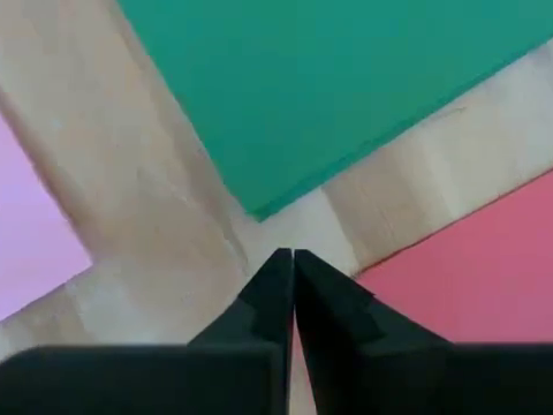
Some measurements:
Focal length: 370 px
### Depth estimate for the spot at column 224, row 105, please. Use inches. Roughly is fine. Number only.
6

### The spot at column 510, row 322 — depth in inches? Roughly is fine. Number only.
6

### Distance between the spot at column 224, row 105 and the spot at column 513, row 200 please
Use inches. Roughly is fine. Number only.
5

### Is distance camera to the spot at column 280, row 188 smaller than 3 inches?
nope

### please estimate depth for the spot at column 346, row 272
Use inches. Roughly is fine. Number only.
6

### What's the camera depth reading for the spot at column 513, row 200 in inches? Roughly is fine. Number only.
6

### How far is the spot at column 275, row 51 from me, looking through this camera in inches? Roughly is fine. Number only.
6

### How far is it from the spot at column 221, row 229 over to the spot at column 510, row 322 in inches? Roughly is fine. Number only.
5

